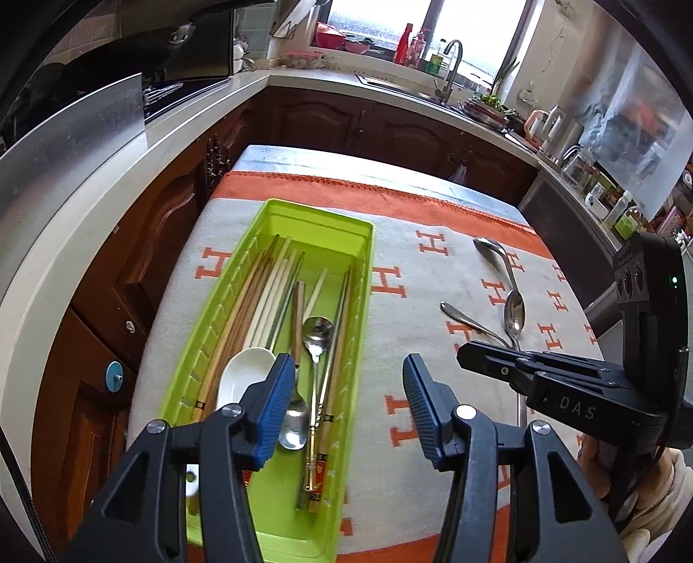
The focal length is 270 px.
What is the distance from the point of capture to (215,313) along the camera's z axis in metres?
0.185

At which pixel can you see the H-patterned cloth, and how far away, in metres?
(433, 277), 0.310 metres

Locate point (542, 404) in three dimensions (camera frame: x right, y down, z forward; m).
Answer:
(0.095, 0.053, 0.094)

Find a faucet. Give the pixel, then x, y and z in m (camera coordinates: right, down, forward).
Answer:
[446, 91], at (0.487, -0.972, 0.932)

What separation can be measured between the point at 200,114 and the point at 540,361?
49.0 cm

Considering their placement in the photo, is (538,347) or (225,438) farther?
(538,347)

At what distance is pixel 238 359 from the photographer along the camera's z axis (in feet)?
0.580

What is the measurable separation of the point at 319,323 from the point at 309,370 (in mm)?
42

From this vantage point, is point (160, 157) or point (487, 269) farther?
point (487, 269)

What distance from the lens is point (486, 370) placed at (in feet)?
0.490

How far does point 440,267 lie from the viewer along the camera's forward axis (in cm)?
32.5

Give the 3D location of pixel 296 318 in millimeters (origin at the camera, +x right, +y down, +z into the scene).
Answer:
(-41, 21, 222)

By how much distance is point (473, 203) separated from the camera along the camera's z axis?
0.491 metres

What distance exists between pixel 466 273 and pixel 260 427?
1.081ft

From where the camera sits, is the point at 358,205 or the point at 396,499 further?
the point at 358,205

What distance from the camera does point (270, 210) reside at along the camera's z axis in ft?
0.873

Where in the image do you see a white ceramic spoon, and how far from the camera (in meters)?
(243, 377), 0.173 meters

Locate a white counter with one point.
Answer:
(87, 243)

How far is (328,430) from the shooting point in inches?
6.82

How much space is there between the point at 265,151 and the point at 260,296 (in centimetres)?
34.6

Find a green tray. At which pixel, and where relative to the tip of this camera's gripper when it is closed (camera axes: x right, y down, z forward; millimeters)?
(321,217), offset (-24, -115, 139)

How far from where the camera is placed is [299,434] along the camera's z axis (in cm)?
16.3
